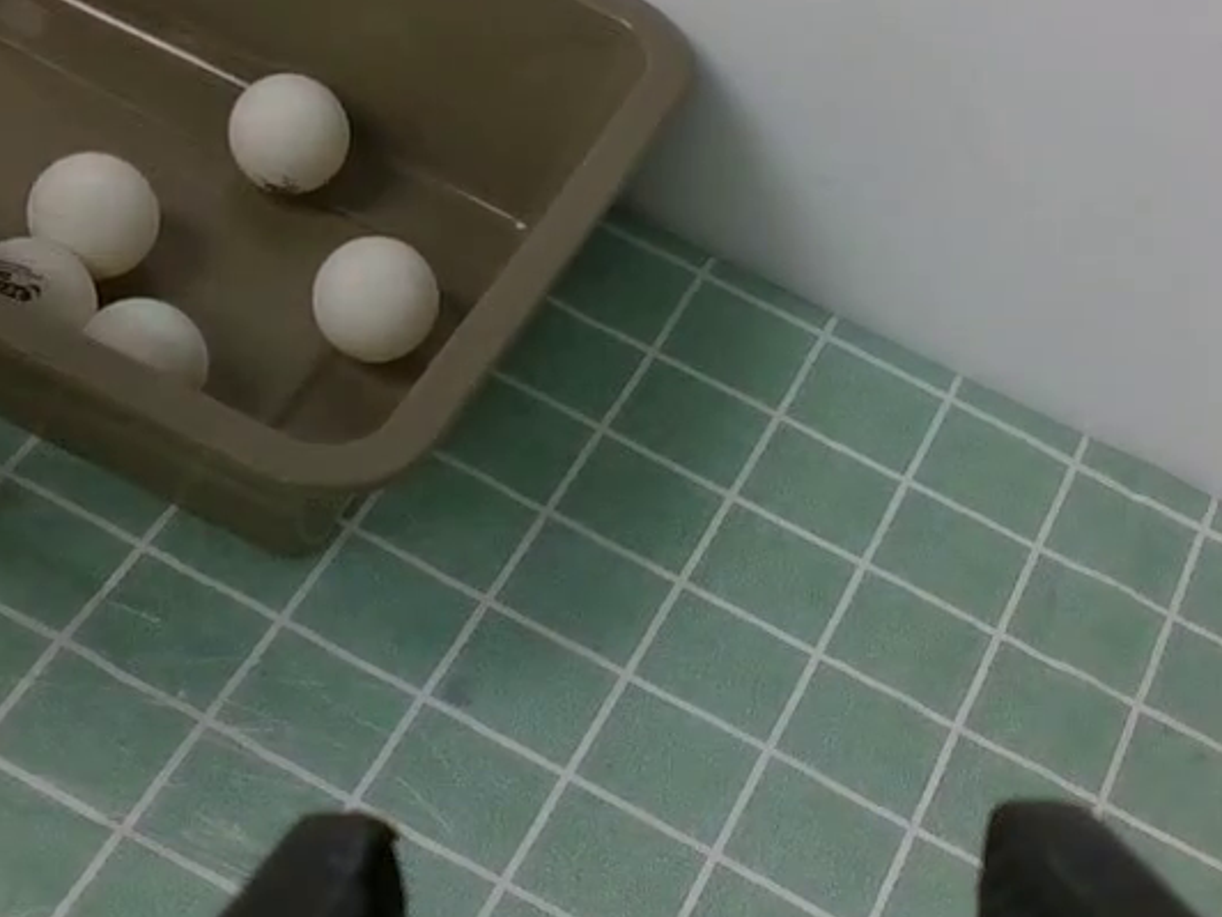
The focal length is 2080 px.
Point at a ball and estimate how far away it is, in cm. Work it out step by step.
Location: (373, 295)
Edges: (375, 237), (375, 364)
Apparent size = 364 - 237 = 127 px
Actual size ~ 3.9 cm
Depth = focal length * actual size / apparent size = 2080 * 3.9 / 127 = 63.9 cm
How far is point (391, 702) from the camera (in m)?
0.601
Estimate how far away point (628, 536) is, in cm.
65.5
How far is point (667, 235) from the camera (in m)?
0.738
